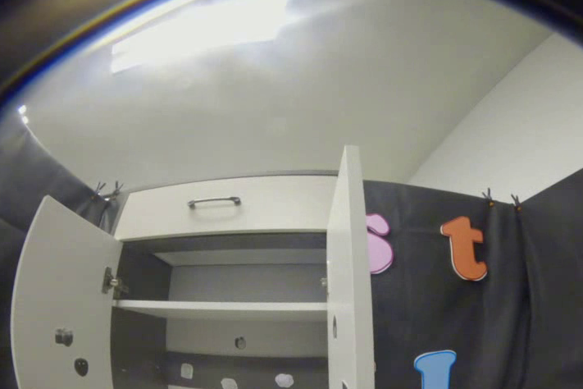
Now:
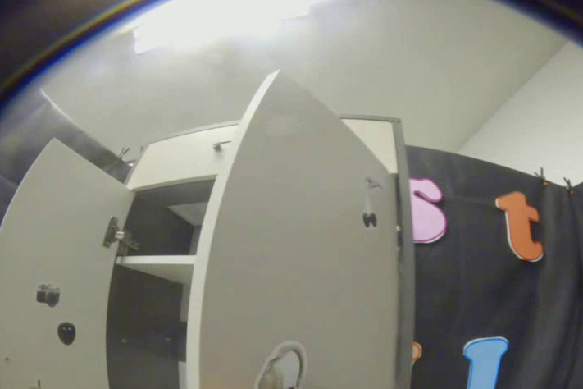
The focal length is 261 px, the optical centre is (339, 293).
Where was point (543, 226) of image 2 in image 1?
[487, 246]
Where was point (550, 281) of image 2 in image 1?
[495, 297]
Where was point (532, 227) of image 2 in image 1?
[476, 248]
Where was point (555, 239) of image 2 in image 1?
[500, 256]
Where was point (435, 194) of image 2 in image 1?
[384, 228]
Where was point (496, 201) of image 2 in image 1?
[440, 228]
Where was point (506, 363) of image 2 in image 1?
[456, 372]
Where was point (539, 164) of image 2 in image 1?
[486, 185]
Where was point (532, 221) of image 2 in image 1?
[476, 242]
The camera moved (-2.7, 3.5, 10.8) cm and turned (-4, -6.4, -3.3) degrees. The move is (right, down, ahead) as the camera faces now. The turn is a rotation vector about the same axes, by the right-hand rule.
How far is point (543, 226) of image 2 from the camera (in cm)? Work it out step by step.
Same point in image 1: (487, 246)
Lens distortion: too large to triangulate
Depth by eye ~ 61.3 cm
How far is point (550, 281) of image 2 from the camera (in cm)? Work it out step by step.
Same point in image 1: (495, 297)
Lens distortion: too large to triangulate
Depth by eye ~ 58.3 cm
